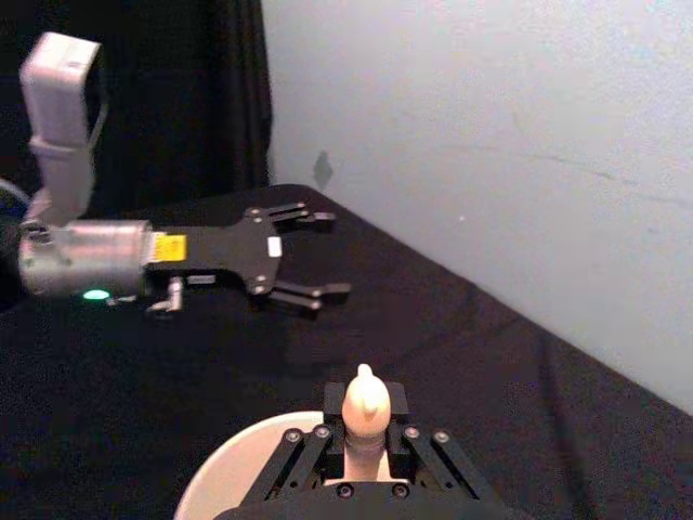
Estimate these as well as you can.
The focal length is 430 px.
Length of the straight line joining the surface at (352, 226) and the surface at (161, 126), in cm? 46.7
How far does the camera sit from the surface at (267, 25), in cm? 80.9
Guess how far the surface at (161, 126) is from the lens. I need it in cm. 84.9
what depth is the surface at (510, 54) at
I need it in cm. 42.7
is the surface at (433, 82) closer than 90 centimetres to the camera Yes
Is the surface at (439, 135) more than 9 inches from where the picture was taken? Yes
